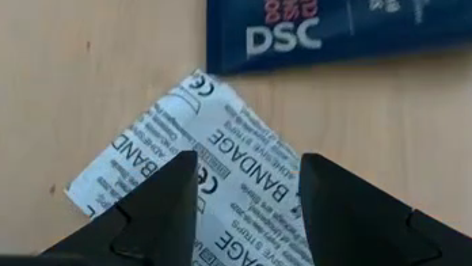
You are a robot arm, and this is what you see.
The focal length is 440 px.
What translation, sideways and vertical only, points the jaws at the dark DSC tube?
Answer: 1.5 inches right and 1.3 inches up
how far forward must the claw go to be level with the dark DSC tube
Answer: 1.5 inches
